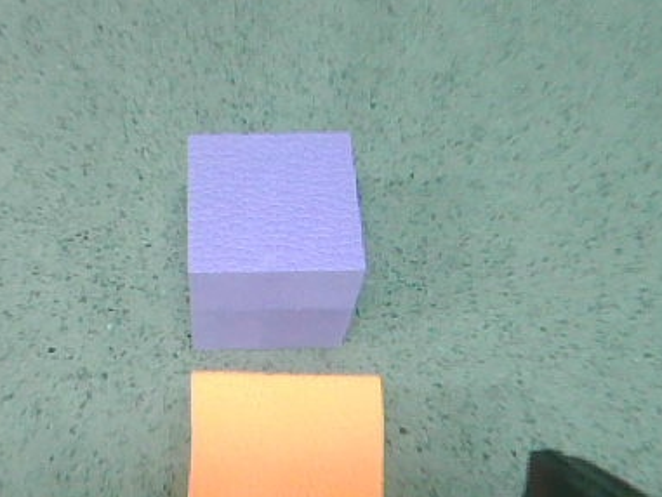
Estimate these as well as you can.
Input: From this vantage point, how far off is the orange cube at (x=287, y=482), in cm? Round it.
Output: The depth is 25 cm.
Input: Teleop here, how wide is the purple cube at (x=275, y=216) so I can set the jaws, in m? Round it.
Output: Somewhere near 0.06 m.
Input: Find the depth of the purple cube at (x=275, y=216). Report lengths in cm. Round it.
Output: 29 cm, roughly.
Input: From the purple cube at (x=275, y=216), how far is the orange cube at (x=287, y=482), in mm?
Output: Estimated: 95 mm.
